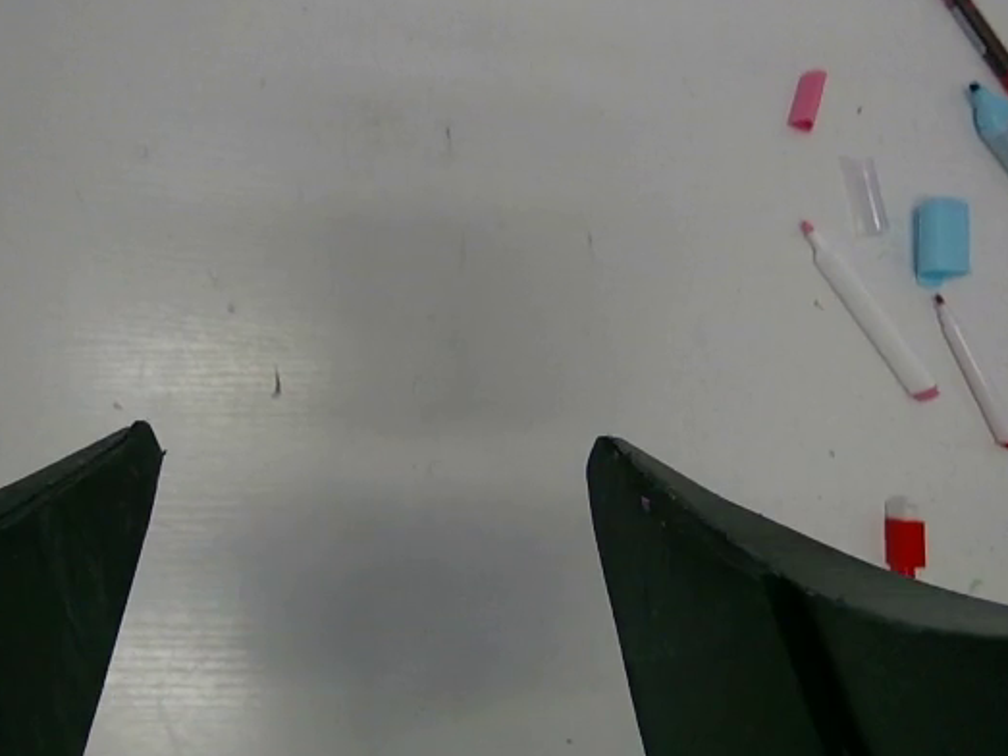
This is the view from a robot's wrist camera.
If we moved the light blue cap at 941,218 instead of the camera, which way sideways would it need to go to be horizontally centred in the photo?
Left
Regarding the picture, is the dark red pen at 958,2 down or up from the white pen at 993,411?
Up
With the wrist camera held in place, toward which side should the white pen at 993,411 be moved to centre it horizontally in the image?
Left
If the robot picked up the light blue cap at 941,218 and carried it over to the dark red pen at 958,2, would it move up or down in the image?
Up
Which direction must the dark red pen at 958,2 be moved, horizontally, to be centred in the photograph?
Left
